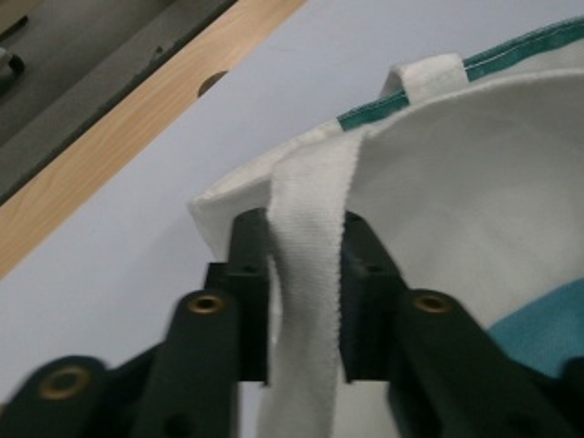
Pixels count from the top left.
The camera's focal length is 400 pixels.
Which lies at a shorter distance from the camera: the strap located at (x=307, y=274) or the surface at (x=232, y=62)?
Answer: The strap located at (x=307, y=274).
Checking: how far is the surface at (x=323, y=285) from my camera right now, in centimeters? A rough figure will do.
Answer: Approximately 9cm.
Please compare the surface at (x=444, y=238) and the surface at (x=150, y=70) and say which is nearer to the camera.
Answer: The surface at (x=444, y=238).
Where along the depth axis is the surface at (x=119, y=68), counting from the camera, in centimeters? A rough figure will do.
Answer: Approximately 137cm.
